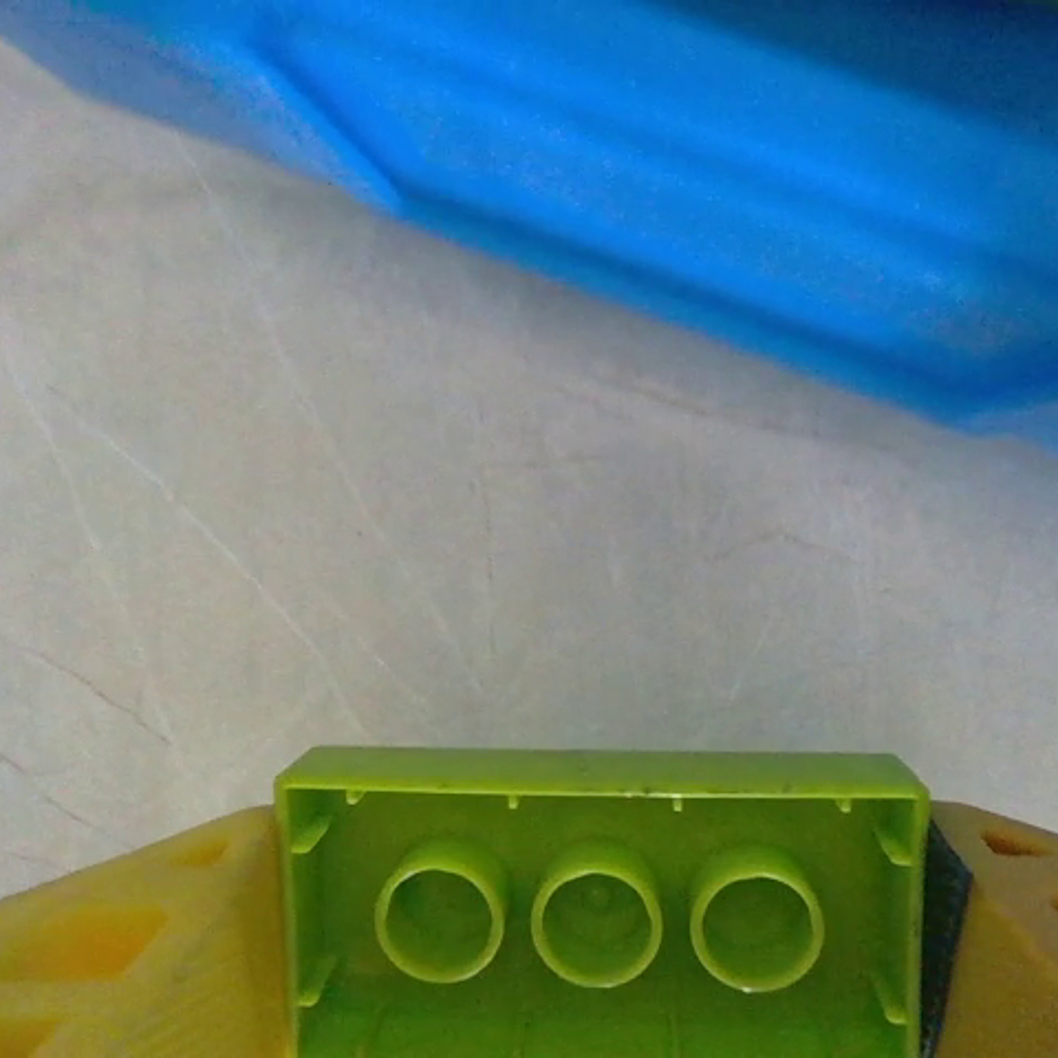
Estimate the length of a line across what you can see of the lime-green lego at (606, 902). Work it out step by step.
Physical size: about 6.1 cm
Edges: (285, 902), (920, 902)
Size in pixels = 920 - 285 = 635 px
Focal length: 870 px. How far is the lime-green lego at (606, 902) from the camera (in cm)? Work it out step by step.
Depth = focal length * physical size / size in pixels = 870 * 6.1 / 635 = 8.4 cm
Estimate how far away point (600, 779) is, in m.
0.087
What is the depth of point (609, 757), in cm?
9.5
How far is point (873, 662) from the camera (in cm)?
12.0
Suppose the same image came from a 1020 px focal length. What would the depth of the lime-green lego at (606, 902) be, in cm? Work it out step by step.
Depth = focal length * physical size / size in pixels = 1020 * 6.1 / 635 = 9.8 cm
